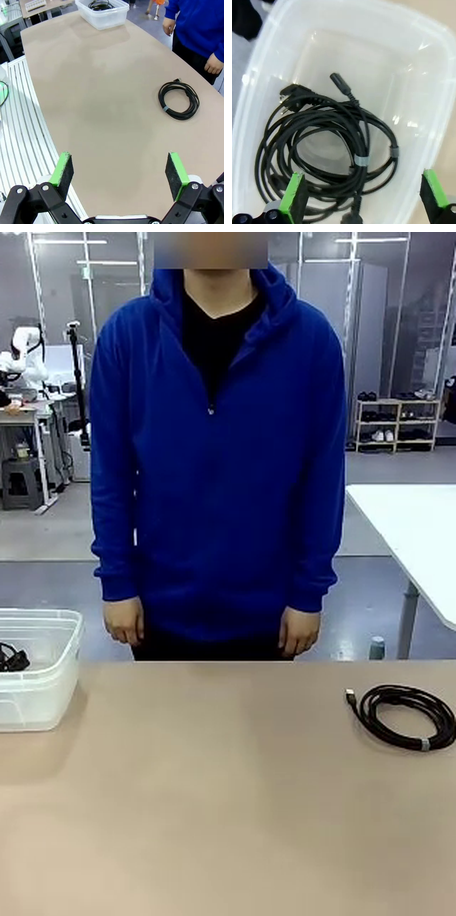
How far is the surface at (239,81) from where the picture was taken in inches? Format: JSON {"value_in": 45.7}
how far behind the surface at (435,190), depth-wise, is the bin at pixel (439,96) in inches? Format: JSON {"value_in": 4.0}
Who is nearer to the camera, the surface at (249,168) or the surface at (443,77)? Format: JSON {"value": "surface at (443,77)"}
What's the length of the vector from the surface at (435,190) to the bin at pixel (439,96) in inches? Format: JSON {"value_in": 5.1}
Depth of the surface at (253,121) from the viewer in inches? Format: JSON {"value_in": 8.9}
Which of the surface at (259,171) and the surface at (449,186) is at the front, depth-wise? Format: JSON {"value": "surface at (259,171)"}
